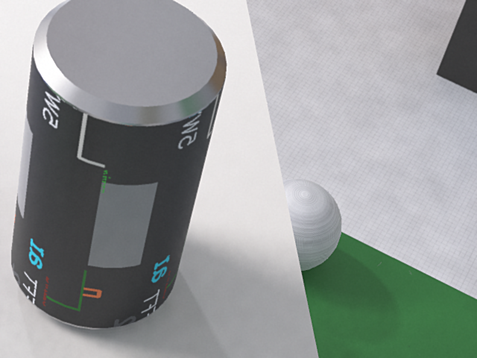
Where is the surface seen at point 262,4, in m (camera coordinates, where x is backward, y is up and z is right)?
(-2.483, 0.310, 0.043)

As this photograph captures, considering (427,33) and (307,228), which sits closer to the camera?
(307,228)

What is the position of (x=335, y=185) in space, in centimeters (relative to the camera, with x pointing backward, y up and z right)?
(-222.0, -1.0, 15.4)

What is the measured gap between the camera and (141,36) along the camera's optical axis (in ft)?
1.553

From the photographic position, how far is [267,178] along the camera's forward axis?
60.9 centimetres

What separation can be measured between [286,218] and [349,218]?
62.60 inches

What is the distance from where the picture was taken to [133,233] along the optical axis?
0.494 m

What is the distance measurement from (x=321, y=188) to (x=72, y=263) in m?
0.357

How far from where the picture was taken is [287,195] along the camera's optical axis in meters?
0.831

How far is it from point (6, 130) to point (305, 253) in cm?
27.7

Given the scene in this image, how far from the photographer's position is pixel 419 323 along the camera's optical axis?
0.855 meters

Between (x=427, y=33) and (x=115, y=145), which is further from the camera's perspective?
(x=427, y=33)

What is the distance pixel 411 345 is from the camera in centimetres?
84.2

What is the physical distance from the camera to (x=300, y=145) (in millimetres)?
2265

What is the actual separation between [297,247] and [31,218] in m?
0.340

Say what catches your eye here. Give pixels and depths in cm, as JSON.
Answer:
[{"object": "can", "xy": [112, 156], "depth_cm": 46.2}]

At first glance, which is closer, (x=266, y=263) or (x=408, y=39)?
(x=266, y=263)

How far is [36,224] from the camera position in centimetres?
50.5
